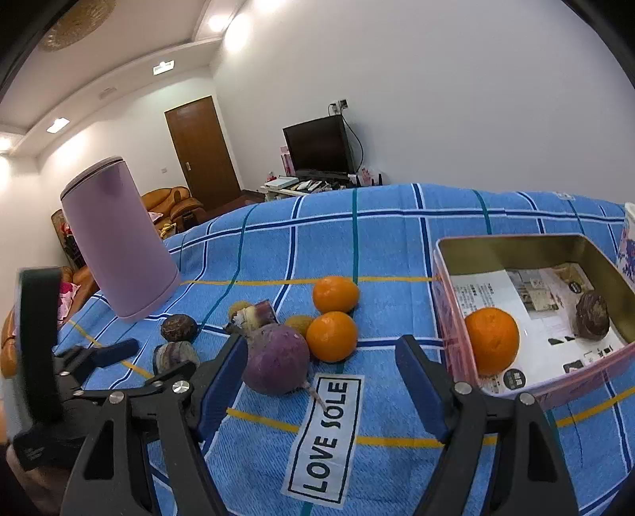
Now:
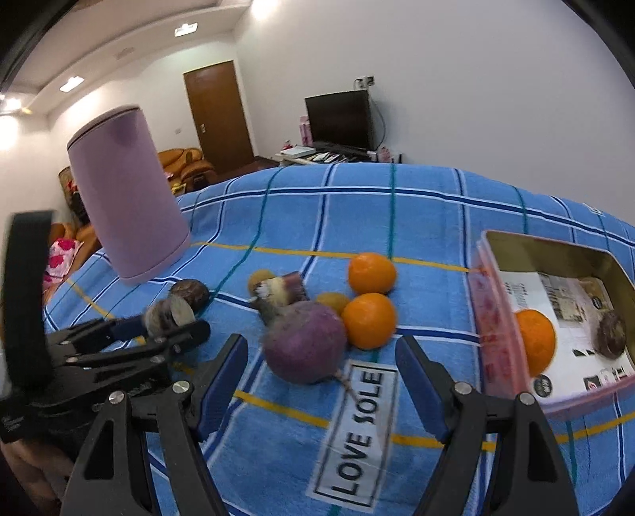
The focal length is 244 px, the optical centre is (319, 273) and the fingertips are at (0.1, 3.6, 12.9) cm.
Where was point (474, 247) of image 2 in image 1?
[433, 256]
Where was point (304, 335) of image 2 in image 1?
[267, 353]
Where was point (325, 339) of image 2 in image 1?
[286, 356]
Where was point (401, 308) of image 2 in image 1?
[364, 323]
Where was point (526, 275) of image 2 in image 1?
[494, 274]
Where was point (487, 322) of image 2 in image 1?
[446, 326]
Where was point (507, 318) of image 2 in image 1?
[458, 320]
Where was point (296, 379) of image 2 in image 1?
[269, 392]
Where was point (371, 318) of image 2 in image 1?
[331, 335]
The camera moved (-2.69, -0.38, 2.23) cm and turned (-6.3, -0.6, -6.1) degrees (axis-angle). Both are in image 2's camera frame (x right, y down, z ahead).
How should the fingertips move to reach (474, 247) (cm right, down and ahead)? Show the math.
Same point in image 1: (433, 256)
Lens distortion: too large to triangulate
Depth by eye ~ 21.3 cm
Right of the camera ~ 15.8 cm
Down from the camera ~ -2.7 cm
From the fingertips = (right, down, depth) - fingertips = (15.8, -2.7, 21.3) - (0.1, 3.6, 12.9) = (15.7, -6.3, 8.4) cm
Would the fingertips close on that exact spot? no
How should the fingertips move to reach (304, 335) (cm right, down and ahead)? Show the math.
Same point in image 1: (267, 353)
Lens distortion: too large to triangulate
Depth by eye ~ 12.6 cm
Right of the camera = (x - centre x) * depth / focal length = (304 - 319) * 12.6 / 244 = -0.8 cm
Down from the camera = (y - centre y) * depth / focal length = (335 - 273) * 12.6 / 244 = 3.2 cm
From the fingertips = (right, down, depth) - fingertips = (-0.8, 3.2, 12.6) - (0.1, 3.6, 12.9) = (-0.9, -0.4, -0.3) cm
Would the fingertips close on that exact spot? yes
